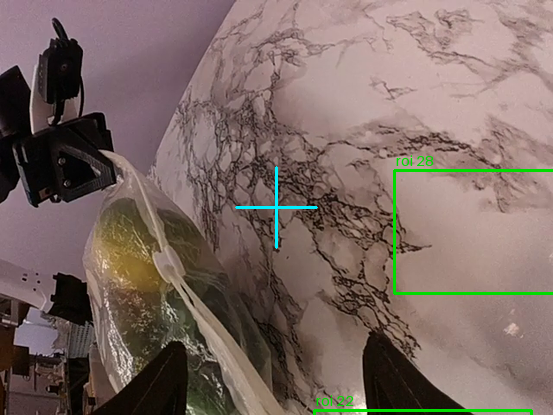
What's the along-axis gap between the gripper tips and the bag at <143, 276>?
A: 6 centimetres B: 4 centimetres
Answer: A
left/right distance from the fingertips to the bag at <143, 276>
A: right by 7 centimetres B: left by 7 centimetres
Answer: B
